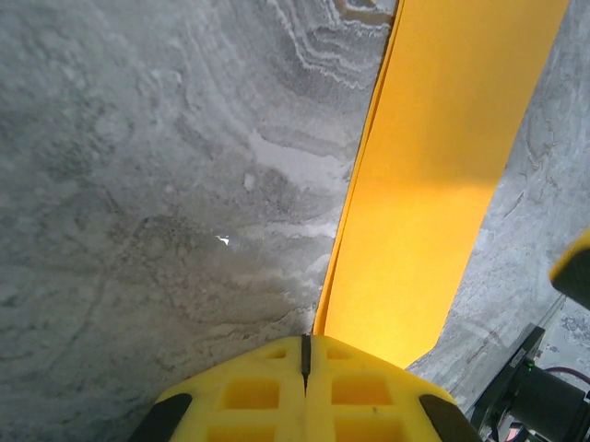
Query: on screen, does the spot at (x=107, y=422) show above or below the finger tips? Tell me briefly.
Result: The spot at (x=107, y=422) appears below the finger tips in the shot.
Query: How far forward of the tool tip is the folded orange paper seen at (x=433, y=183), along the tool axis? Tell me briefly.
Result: Close to 1.6 inches.
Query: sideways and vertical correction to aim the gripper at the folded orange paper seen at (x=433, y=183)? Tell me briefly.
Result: 1.6 inches right and 1.3 inches up in the gripper's frame.
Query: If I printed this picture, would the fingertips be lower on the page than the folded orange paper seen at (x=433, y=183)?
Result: Yes.
